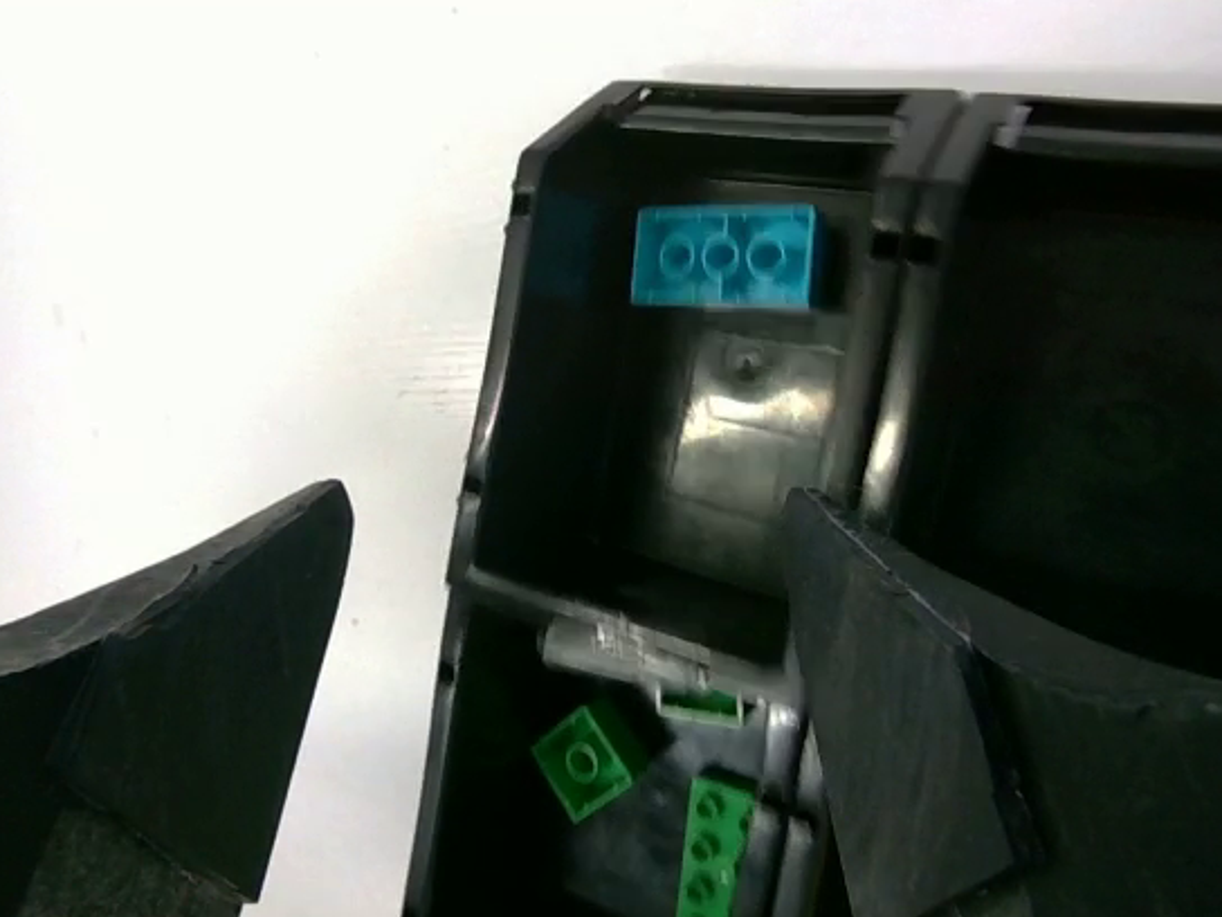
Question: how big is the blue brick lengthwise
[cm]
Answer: about 6.5 cm

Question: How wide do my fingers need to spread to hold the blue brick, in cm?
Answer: about 3.3 cm

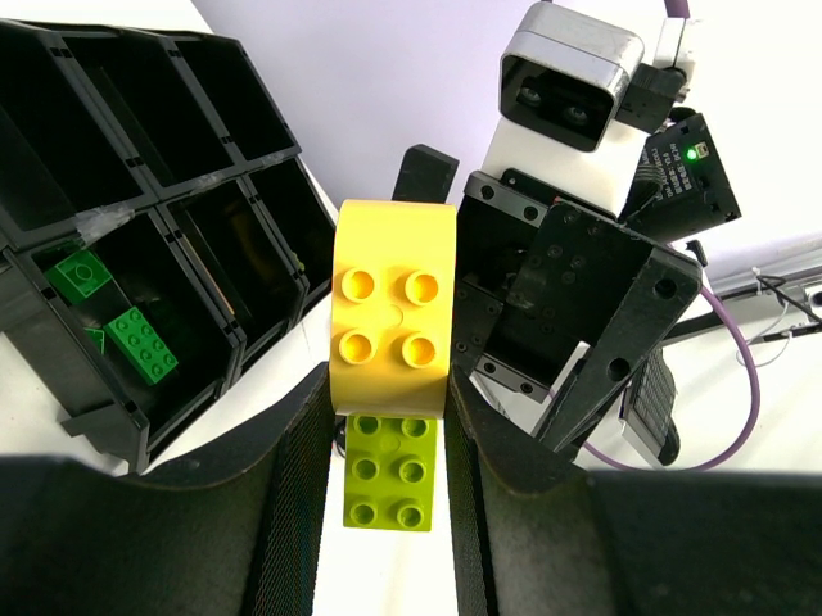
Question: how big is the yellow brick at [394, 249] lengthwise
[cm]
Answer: about 5.6 cm

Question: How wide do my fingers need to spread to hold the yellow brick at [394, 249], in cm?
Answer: about 3.1 cm

